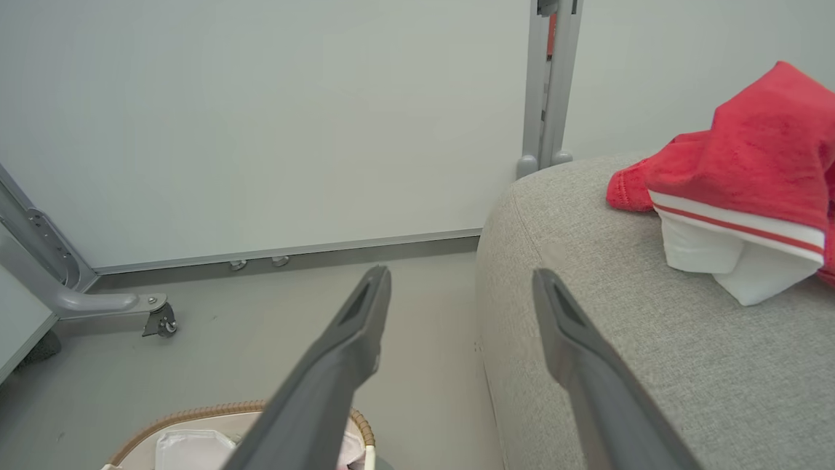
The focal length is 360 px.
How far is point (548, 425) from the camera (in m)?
0.238
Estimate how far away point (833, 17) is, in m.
0.561
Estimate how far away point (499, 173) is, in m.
0.699
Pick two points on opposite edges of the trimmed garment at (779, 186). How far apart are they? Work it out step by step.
Actual size ≈ 12.5 cm
Opposite edges: (725, 290), (830, 90)
Apparent size = √((830 - 725)² + (290 - 90)²) = 226 px
